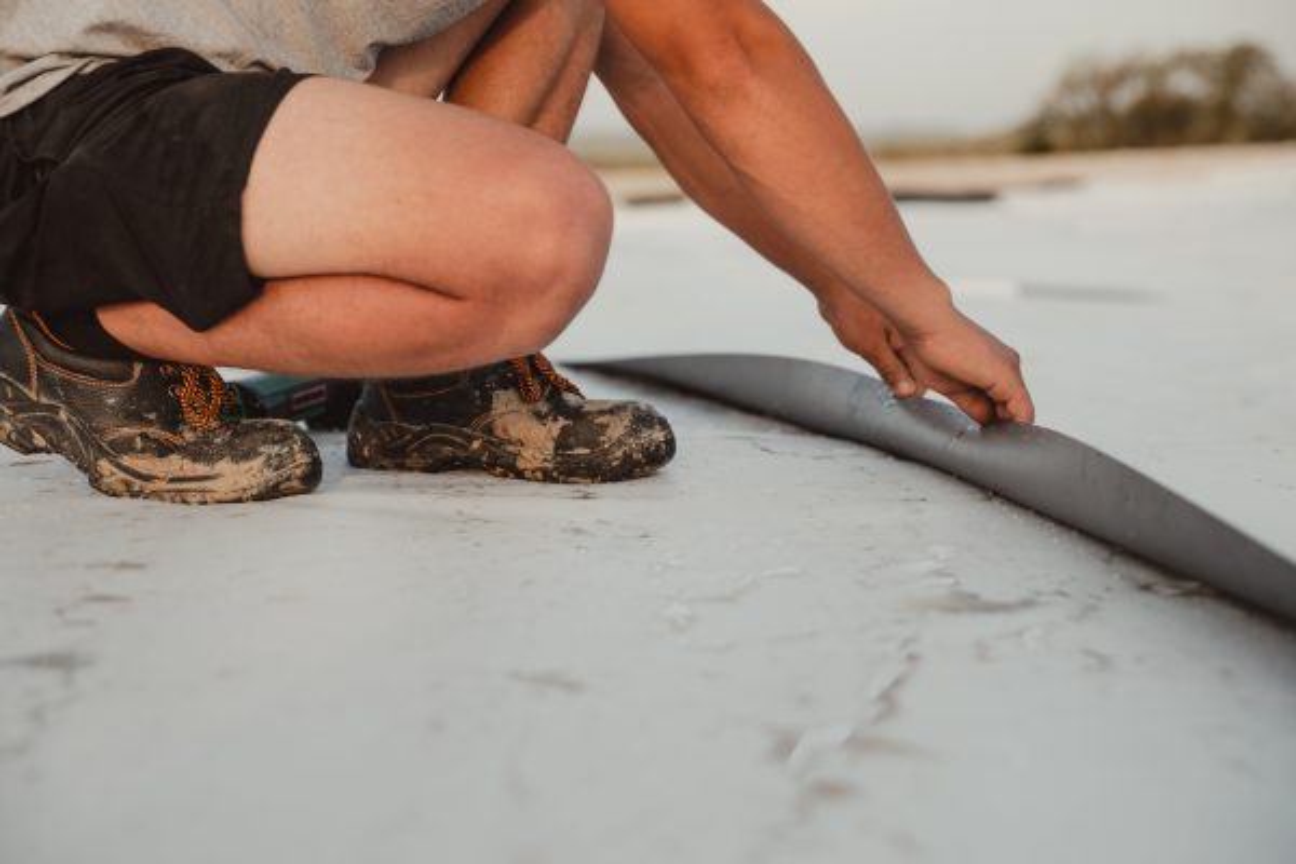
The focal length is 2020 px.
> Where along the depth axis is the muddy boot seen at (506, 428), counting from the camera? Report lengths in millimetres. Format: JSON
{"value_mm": 1776}
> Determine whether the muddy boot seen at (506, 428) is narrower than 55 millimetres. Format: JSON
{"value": false}
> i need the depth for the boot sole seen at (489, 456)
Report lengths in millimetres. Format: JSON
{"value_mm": 1786}
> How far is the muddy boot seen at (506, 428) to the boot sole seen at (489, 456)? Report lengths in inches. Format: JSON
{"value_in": 1.2}
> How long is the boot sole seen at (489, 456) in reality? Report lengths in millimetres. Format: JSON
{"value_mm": 281}
